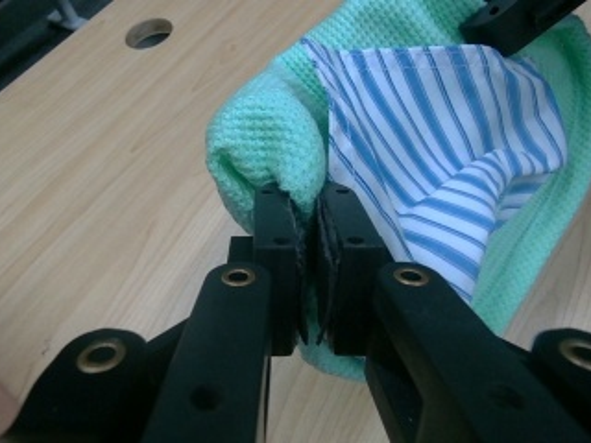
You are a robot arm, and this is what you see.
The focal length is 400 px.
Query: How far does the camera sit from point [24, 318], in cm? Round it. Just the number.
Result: 25
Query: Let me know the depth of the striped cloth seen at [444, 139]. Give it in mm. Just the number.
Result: 139
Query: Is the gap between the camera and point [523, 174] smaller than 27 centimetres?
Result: Yep
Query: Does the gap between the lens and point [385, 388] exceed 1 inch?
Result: Yep
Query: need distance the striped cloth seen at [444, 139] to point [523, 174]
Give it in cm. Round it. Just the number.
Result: 4
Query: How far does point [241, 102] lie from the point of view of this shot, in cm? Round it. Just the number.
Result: 11
